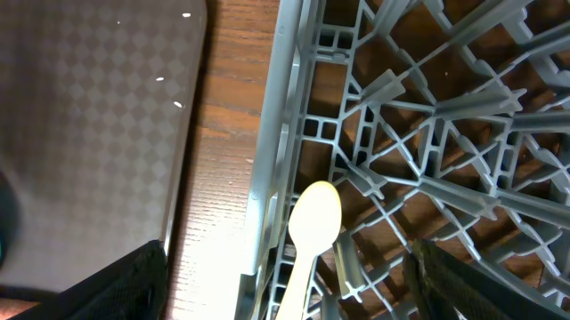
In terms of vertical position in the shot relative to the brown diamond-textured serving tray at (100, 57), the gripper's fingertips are further down.
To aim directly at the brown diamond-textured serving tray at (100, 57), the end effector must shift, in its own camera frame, up.
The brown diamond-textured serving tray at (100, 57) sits 9.7 inches from the camera.
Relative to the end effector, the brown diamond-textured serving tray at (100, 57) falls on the left.
